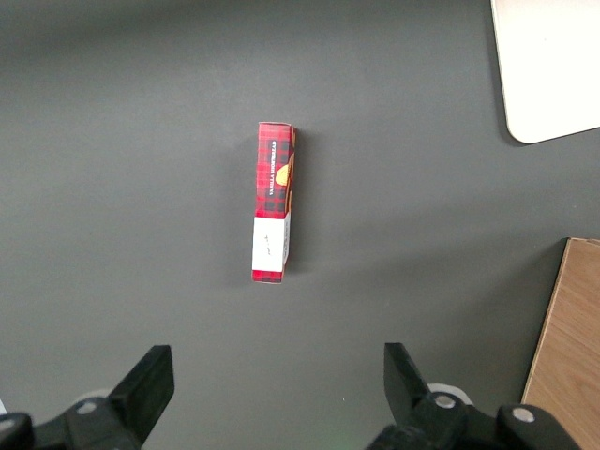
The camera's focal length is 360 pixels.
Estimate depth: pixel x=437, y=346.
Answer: 0.615m or so.
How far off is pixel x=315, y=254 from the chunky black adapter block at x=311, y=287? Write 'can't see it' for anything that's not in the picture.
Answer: can't see it
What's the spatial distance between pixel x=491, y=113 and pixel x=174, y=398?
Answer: Straight line: 0.716m.
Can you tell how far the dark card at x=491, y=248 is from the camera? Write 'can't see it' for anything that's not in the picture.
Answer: can't see it
